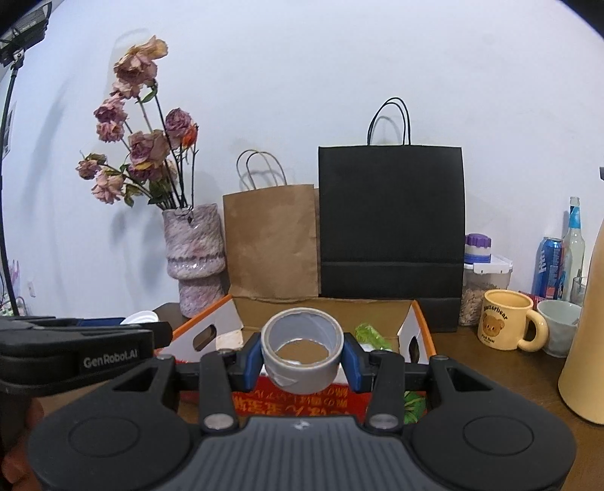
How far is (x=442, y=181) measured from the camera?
411 millimetres

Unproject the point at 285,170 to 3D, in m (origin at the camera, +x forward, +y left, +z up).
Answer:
(0.580, 0.038, 0.221)

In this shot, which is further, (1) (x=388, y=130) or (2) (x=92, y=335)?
(1) (x=388, y=130)

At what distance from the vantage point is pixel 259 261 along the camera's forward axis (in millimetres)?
568

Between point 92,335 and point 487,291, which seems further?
point 487,291

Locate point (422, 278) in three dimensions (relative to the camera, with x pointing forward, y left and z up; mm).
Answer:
(459, -207, -11)

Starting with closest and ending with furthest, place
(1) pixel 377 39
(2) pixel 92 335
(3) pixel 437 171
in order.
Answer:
(2) pixel 92 335 < (3) pixel 437 171 < (1) pixel 377 39

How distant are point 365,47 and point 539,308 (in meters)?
0.634

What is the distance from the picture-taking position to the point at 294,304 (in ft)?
1.614

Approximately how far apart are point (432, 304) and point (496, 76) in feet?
1.827

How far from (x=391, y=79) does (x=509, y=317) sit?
51.9 cm

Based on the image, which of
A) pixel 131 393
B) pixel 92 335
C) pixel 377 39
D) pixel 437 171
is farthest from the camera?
pixel 377 39

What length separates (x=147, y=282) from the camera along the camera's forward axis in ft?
2.448

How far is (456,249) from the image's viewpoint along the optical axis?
430 mm

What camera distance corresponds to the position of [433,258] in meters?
0.446

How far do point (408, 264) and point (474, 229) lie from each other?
0.215 meters

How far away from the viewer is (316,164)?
1.846ft

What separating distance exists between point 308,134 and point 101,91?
0.780 m

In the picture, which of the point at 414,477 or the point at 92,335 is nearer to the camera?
the point at 414,477

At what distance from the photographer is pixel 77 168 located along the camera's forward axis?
1.560ft

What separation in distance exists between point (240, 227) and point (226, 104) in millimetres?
312

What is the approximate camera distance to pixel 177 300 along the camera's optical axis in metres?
0.732

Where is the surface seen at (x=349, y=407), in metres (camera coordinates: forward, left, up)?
(0.251, -0.046, -0.132)
